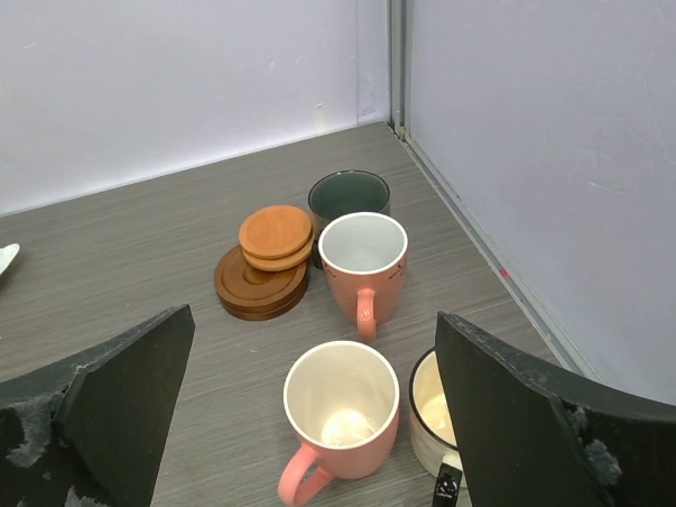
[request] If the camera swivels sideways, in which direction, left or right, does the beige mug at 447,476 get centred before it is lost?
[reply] right
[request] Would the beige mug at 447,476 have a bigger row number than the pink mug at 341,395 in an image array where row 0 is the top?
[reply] yes
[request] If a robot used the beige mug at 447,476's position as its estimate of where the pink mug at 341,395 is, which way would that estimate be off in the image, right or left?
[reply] right
